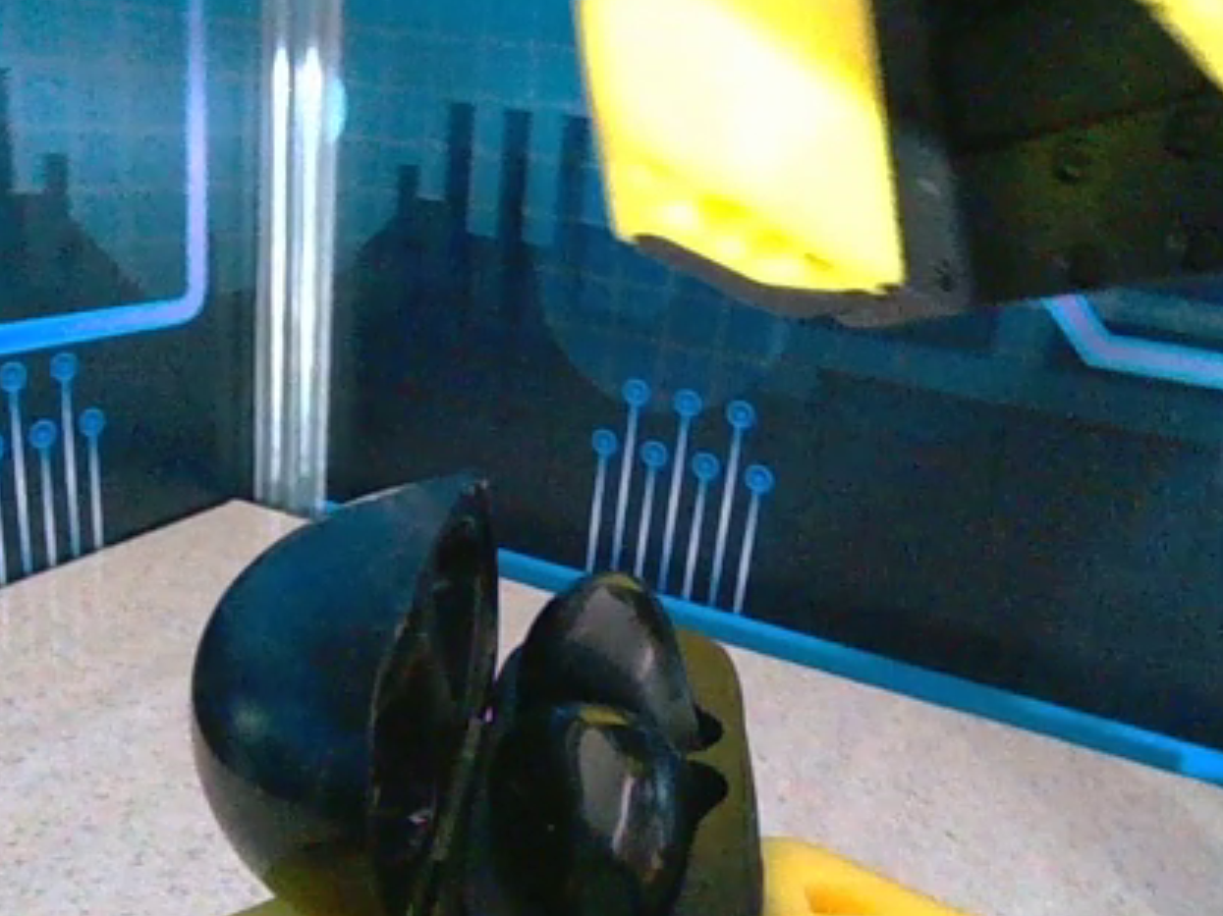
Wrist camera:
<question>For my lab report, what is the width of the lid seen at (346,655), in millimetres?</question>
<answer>About 20 millimetres across.</answer>
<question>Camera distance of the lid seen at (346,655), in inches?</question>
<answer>About 2.6 inches.</answer>
